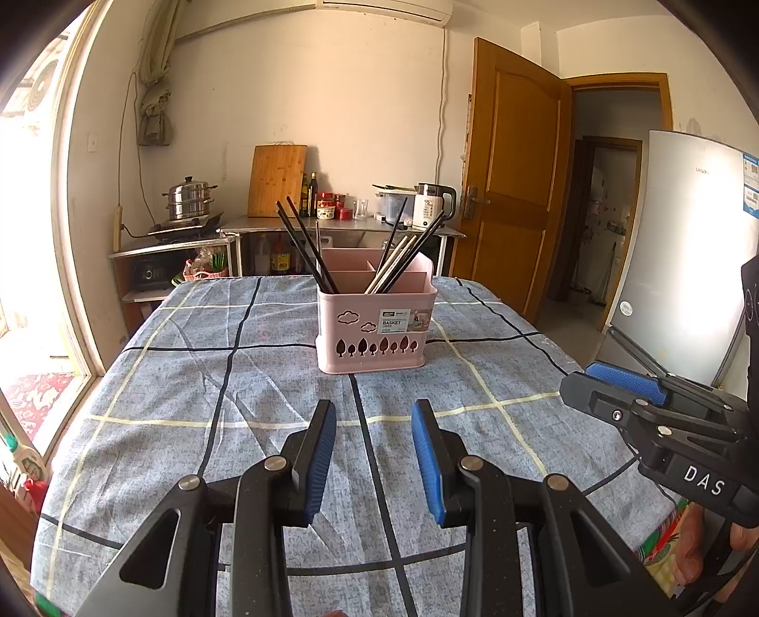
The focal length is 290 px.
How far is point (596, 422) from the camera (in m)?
0.302
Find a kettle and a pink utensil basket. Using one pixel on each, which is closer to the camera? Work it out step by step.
Kettle: at (428, 202), depth ≈ 128.5 cm
Pink utensil basket: at (367, 332), depth ≈ 36.0 cm
Compare the depths: 36.0 < 128.5
Closer: pink utensil basket
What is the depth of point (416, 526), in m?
0.200
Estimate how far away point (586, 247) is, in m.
2.746
